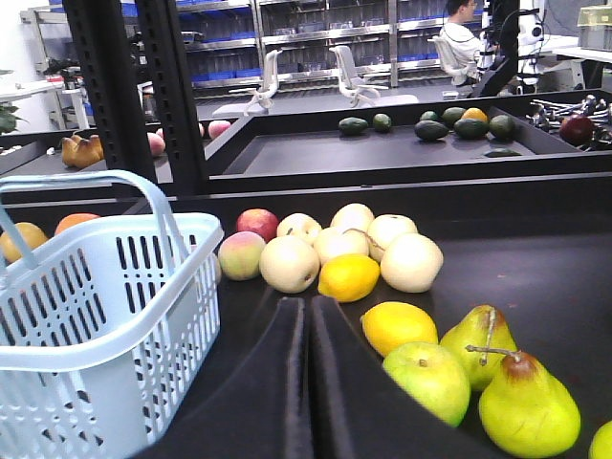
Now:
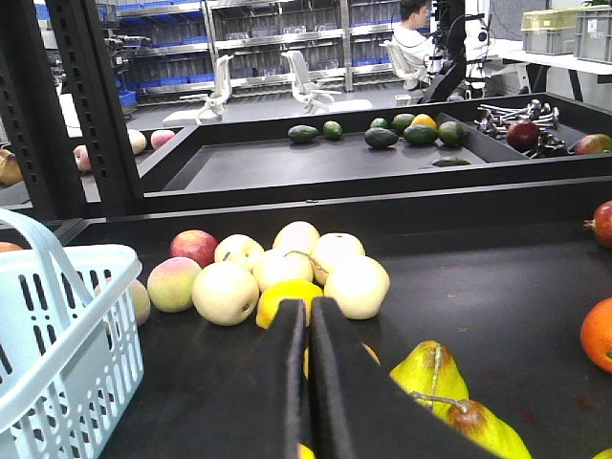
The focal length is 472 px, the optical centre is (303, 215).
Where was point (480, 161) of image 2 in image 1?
[532, 153]
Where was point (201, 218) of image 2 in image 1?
[262, 199]
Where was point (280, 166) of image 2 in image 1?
[332, 156]
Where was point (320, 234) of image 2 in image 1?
[375, 216]
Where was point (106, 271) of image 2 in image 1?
[191, 236]
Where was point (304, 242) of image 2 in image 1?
[360, 222]
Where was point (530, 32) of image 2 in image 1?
[587, 27]
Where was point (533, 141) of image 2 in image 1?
[587, 135]
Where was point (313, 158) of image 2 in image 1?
[363, 148]
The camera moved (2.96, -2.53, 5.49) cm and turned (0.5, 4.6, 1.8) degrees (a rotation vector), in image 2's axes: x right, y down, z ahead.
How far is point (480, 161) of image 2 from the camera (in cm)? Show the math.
Same point in image 1: (532, 153)
Lens distortion: small
Corrected for the turn = (532, 153) rotated by (-0.5, -4.6, -1.8) degrees = (485, 153)
Disparity in y = 153 - 161 = -8 px, too small to triangulate
Depth by eye ≈ 118.6 cm
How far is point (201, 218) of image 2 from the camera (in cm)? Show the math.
Same point in image 1: (262, 199)
Lens distortion: small
Corrected for the turn = (262, 199) rotated by (-0.5, -4.6, -1.8) degrees = (223, 205)
Disparity in x = 223 - 201 = 22 px
Pixels from centre = 223 - 303 = -80 px
Depth = (focal length × move right - pixels from centre × move ahead) / disparity = (472 × 2.96 - (-80) × 5.49) / 22 = (1397.12 - (-439.2)) / 22 = 1836.32 / 22 = 83.5 cm
